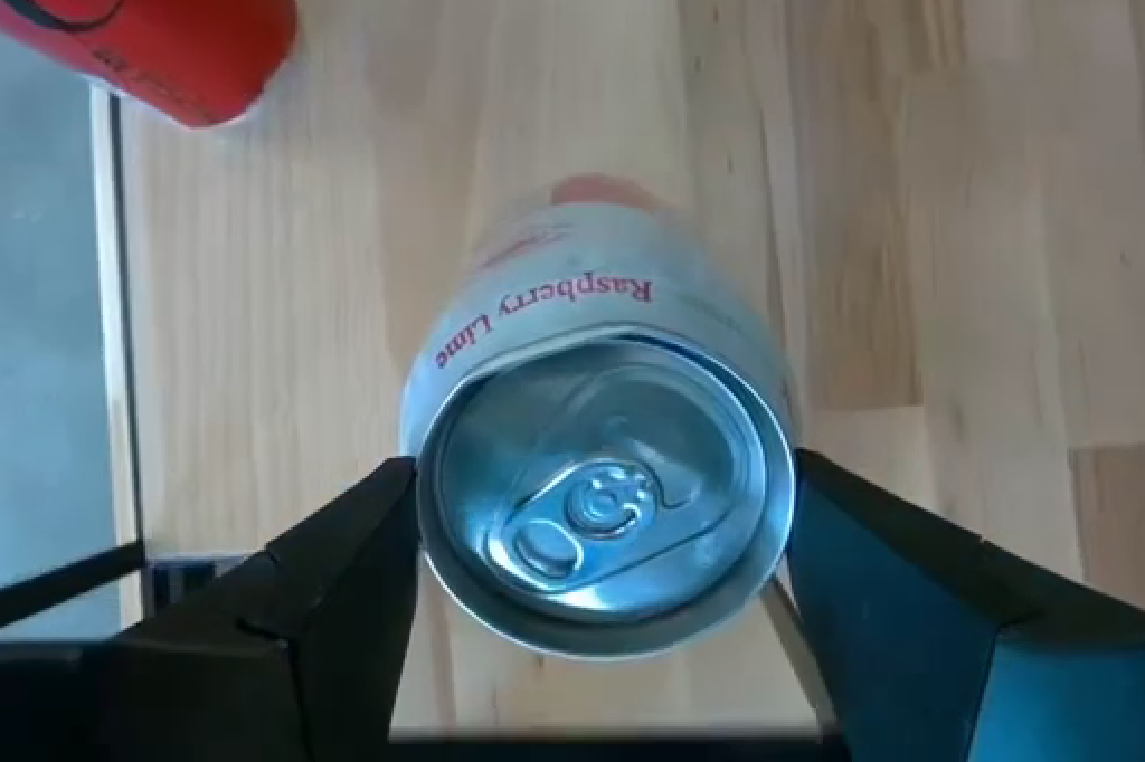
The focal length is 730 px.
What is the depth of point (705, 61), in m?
0.265
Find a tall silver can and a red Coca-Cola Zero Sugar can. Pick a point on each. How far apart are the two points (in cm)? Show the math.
Tall silver can: pixel (598, 430), depth ≈ 10.1 cm
Red Coca-Cola Zero Sugar can: pixel (175, 25), depth ≈ 20.3 cm
Gap across the image ≈ 15.2 cm
Depth gap = 20.3 − 10.1 = 10.2 cm
Distance = √(gap across the image² + depth gap²) = √(15.2² + 10.2²) = 18.3 cm
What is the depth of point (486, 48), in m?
0.231
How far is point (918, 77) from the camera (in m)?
0.252
